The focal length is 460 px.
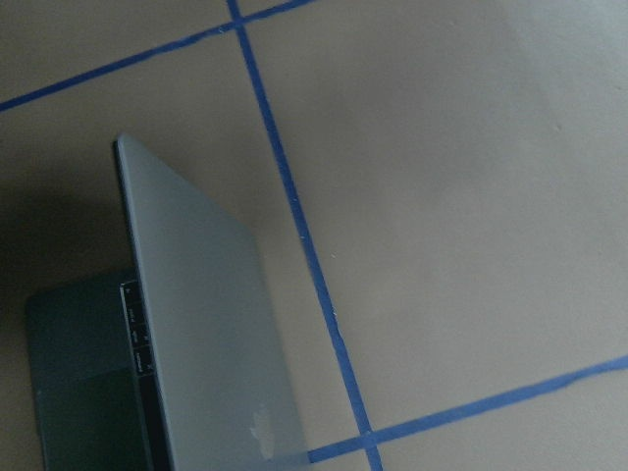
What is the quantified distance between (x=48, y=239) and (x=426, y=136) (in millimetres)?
361

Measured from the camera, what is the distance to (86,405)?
0.381m

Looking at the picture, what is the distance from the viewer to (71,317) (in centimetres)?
40.2

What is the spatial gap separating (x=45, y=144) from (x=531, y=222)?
45.8 centimetres

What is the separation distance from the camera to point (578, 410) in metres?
0.348

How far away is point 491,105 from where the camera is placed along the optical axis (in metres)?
0.410

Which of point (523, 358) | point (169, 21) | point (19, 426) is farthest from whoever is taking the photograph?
point (169, 21)

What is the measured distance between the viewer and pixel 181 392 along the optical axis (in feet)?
0.640

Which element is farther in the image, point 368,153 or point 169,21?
point 169,21

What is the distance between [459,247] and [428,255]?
27mm

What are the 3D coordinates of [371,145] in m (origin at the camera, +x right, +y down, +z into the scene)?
(0.052, -0.084, 0.413)

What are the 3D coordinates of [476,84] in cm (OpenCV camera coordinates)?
(14.8, -14.0, 41.6)

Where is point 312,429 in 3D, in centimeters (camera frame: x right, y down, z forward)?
(-0.2, 15.3, 36.6)

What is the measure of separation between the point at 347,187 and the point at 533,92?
0.187 meters

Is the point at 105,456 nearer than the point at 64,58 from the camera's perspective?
Yes

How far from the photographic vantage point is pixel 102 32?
469 millimetres

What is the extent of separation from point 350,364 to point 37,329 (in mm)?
277

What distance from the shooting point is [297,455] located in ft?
1.100

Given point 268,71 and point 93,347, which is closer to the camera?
point 93,347

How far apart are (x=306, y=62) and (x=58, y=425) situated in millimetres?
390

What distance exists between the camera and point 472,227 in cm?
38.7

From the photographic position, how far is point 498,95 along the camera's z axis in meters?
0.411

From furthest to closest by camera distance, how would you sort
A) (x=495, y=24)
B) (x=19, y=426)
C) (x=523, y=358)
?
(x=495, y=24) → (x=19, y=426) → (x=523, y=358)
